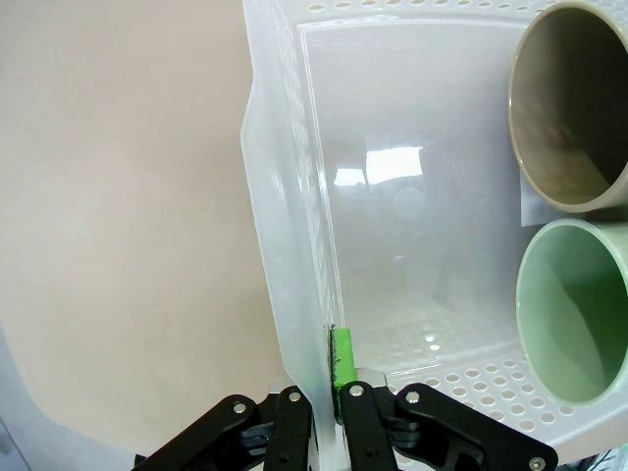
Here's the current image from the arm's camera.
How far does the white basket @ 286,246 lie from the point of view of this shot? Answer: Close to 3.9 in.
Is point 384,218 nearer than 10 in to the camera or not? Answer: yes
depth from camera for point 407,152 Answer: Somewhere near 7.8 in.
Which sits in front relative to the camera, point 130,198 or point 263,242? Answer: Point 263,242 is the nearer one.
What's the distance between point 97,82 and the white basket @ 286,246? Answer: roughly 9.1 in
